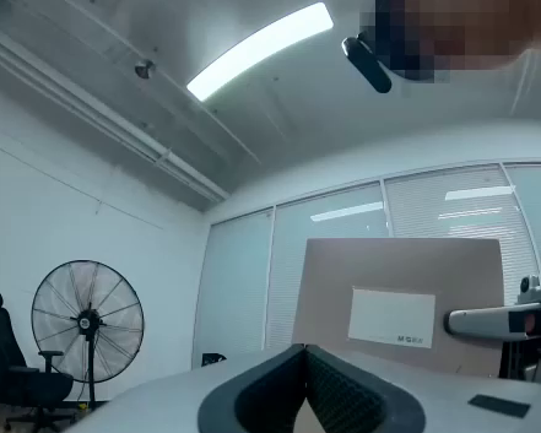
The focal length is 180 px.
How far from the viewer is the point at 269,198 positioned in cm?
218.2

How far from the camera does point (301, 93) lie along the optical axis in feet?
7.244

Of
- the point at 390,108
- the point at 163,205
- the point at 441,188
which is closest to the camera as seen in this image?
the point at 441,188

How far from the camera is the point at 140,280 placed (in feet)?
6.046

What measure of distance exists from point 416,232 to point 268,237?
137.7 centimetres

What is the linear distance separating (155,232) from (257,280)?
144.0 cm

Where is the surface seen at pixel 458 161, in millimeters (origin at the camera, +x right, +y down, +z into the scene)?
(1605, -590, 1149)

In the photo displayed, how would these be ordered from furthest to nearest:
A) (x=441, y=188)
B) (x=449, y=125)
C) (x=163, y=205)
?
(x=163, y=205) > (x=449, y=125) > (x=441, y=188)

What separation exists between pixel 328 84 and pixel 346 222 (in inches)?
69.54

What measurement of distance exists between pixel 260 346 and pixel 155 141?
7.551 feet

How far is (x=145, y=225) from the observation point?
2132 millimetres

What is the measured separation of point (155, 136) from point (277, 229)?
193.6 centimetres

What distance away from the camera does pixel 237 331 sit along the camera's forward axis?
63.21 inches

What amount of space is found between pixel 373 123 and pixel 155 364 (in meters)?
3.634

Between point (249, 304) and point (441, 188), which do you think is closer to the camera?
point (441, 188)

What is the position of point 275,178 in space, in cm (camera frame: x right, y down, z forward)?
(5.4, -46.5, 230.0)

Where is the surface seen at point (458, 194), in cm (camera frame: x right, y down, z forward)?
(146.5, -25.8, 104.7)

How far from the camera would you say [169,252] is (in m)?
2.263

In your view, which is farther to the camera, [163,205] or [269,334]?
[163,205]

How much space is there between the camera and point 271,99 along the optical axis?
231.7 cm

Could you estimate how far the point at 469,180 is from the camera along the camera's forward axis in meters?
1.029

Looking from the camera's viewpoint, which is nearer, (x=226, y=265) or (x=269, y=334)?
(x=269, y=334)

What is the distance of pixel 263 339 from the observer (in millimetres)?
1413
